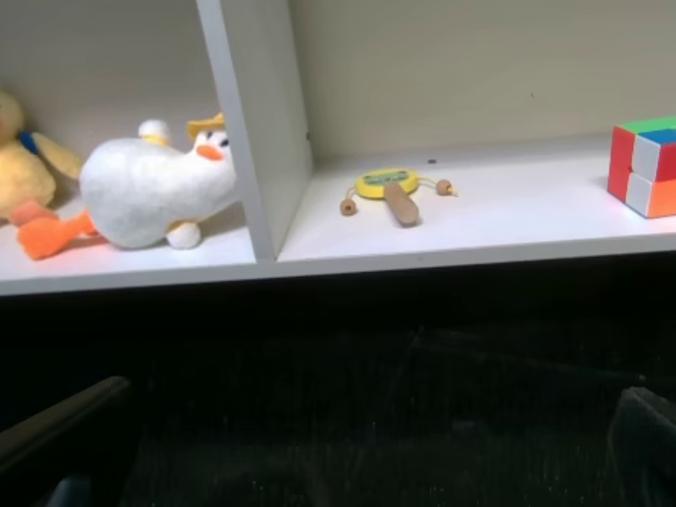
- Please report the distance between the fingertips and the colourful cube @ column 670, row 151.
A: 0.274 metres
B: 0.031 metres
C: 0.133 metres
D: 0.064 metres
- A
